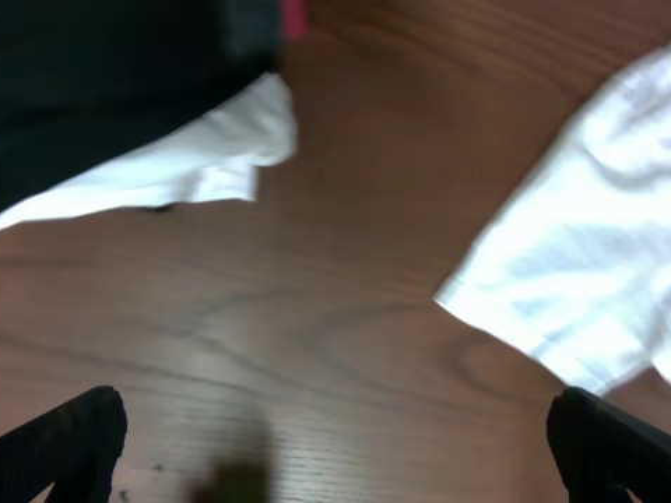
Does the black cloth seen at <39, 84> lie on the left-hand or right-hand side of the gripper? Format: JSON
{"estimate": "left"}

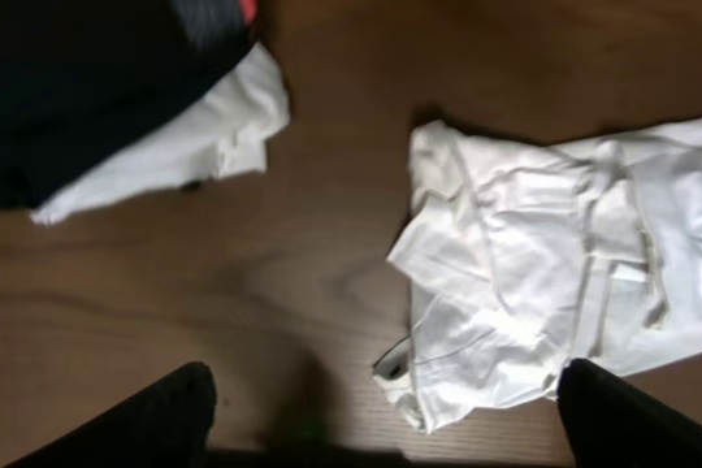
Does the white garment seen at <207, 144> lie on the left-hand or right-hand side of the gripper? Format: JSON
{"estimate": "left"}

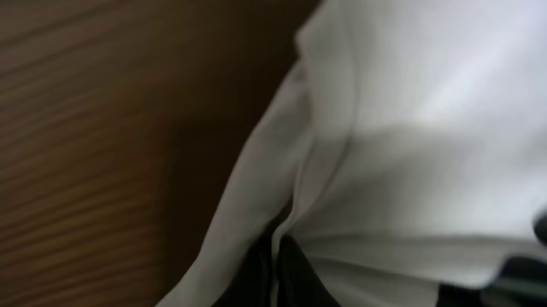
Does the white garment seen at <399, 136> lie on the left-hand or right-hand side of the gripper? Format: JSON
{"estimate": "right"}

